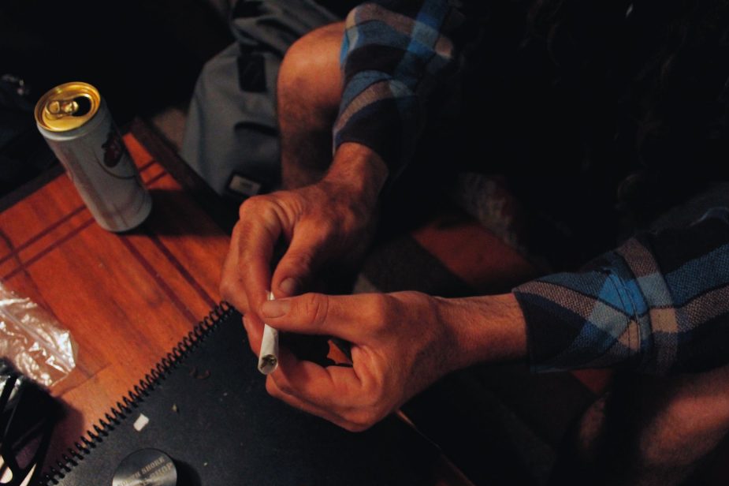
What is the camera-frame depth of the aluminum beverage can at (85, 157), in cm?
71.5
